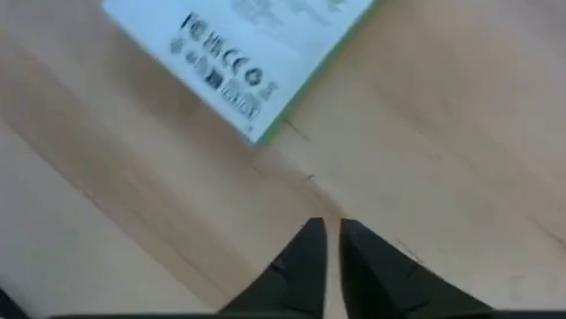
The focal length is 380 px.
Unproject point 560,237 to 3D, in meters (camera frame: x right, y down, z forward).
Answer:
(0.101, 0.028, 0.128)

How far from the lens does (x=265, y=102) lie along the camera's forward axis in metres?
0.141

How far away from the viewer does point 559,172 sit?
129 mm

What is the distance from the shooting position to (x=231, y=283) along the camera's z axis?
0.158 m

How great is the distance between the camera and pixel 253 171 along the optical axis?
0.513 feet

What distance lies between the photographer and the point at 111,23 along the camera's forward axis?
0.174 meters

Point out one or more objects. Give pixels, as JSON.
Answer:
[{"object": "card", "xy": [253, 31]}]

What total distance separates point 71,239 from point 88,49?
0.088m

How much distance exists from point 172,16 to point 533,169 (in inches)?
5.75

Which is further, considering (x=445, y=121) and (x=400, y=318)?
(x=445, y=121)

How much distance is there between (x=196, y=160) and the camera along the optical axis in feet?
0.534

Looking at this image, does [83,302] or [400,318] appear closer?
[400,318]

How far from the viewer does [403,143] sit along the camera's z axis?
142 millimetres

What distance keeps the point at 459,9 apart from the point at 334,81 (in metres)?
0.053

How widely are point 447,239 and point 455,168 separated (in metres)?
0.027

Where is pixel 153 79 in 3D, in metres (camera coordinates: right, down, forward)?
(-0.057, -0.035, 0.168)

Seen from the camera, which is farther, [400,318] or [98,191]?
[98,191]

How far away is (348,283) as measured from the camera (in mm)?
93
